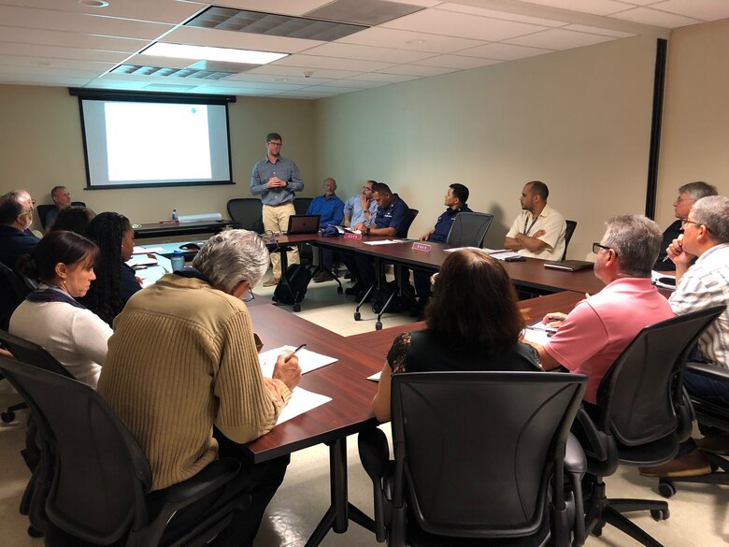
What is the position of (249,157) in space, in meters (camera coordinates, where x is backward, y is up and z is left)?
(-8.16, 1.72, 1.72)

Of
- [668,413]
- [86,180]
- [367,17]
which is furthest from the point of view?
[86,180]

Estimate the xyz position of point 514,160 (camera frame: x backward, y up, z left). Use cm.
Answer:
(-559, 115, -153)

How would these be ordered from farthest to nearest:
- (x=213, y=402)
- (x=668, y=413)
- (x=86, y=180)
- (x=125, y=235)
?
(x=86, y=180) → (x=125, y=235) → (x=668, y=413) → (x=213, y=402)

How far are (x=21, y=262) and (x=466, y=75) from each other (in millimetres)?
4965

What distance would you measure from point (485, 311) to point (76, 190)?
704cm

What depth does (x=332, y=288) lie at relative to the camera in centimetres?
635

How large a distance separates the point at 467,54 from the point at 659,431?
4.06 meters

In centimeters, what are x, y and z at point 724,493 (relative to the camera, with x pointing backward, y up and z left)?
(-232, -93, -152)

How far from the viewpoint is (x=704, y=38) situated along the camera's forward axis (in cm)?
403

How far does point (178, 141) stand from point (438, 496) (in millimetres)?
7231

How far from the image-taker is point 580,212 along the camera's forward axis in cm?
504

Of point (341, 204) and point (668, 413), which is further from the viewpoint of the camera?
point (341, 204)

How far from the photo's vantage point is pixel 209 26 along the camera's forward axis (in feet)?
12.5

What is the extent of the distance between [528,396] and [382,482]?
18.8 inches

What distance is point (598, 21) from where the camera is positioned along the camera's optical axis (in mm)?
3936

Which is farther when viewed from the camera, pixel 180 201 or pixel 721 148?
pixel 180 201

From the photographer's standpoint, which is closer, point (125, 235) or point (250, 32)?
point (125, 235)

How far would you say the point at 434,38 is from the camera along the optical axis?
432cm

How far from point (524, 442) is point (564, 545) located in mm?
318

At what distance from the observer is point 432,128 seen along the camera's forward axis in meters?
6.46

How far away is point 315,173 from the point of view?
8758mm

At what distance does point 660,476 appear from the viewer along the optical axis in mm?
2369
